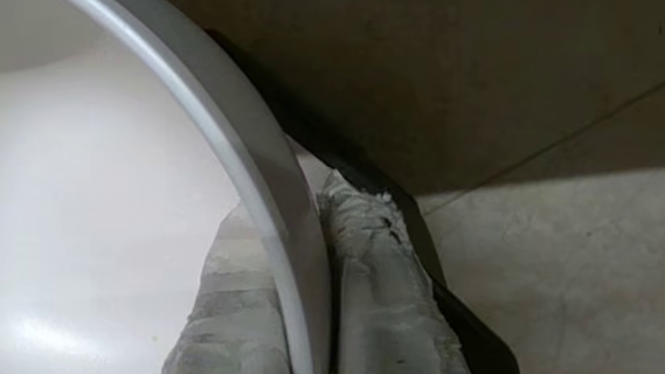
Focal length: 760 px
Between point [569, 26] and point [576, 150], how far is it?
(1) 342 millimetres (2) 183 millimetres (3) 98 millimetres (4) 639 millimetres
(3) 98 millimetres
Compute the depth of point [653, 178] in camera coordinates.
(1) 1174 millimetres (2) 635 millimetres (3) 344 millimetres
(2) 635 millimetres
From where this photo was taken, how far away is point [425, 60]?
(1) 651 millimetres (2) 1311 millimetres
(1) 651 millimetres
